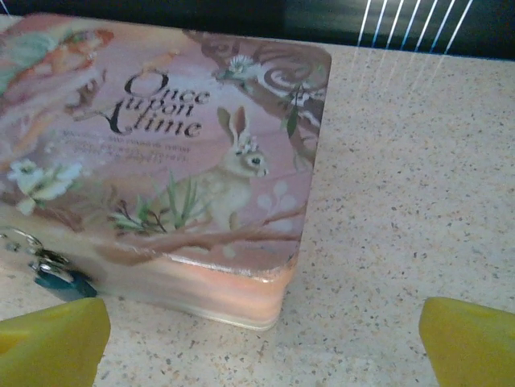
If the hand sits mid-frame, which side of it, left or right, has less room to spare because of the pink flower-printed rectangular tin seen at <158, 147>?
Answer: Left
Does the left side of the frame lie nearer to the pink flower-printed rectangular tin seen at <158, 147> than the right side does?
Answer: Yes
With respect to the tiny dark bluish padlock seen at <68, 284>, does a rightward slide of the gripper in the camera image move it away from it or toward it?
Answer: Away from it
